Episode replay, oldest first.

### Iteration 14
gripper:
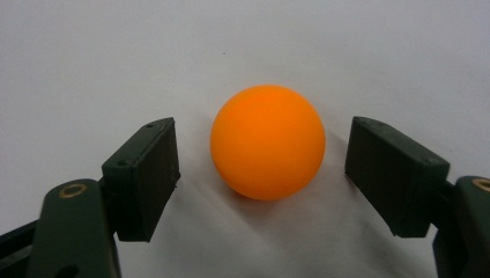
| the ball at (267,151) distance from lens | 8 cm |
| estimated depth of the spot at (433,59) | 12 cm |
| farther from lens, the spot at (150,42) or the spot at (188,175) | The spot at (150,42) |

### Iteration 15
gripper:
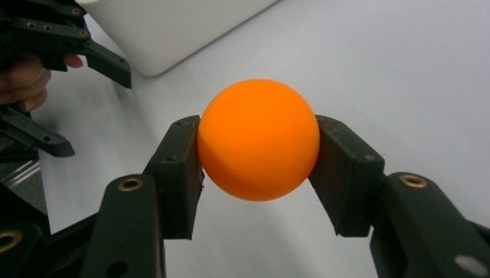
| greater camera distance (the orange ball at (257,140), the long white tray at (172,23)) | The long white tray |
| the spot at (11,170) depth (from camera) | 125 cm |
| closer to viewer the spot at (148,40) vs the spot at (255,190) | The spot at (255,190) |

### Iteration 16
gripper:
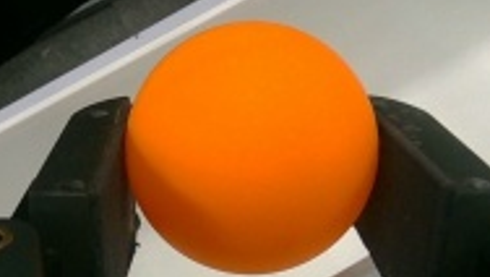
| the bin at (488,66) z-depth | 26 cm |

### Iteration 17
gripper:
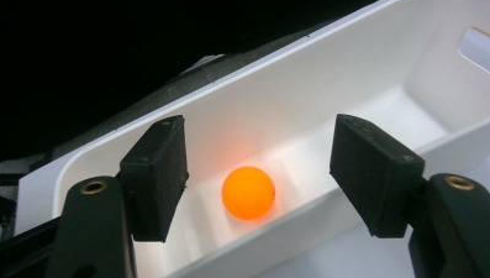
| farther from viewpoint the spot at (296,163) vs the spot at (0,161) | The spot at (0,161) |
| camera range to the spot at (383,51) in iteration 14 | 12 cm |
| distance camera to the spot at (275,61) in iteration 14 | 12 cm |
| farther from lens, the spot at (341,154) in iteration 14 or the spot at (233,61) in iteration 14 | The spot at (233,61) in iteration 14 |
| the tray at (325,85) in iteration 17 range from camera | 21 cm |
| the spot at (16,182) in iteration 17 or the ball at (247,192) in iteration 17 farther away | The spot at (16,182) in iteration 17 |
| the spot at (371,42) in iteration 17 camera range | 19 cm |
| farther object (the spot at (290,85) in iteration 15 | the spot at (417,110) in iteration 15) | The spot at (290,85) in iteration 15 |
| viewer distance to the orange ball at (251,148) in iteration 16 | 9 cm |
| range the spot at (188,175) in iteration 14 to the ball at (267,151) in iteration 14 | 4 cm |
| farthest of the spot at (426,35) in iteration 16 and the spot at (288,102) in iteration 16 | The spot at (426,35) in iteration 16 |
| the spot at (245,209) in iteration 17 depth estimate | 20 cm |
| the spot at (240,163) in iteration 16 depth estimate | 9 cm |
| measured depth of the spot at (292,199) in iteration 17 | 22 cm |
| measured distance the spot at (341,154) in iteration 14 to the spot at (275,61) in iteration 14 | 5 cm |
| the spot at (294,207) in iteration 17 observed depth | 22 cm |
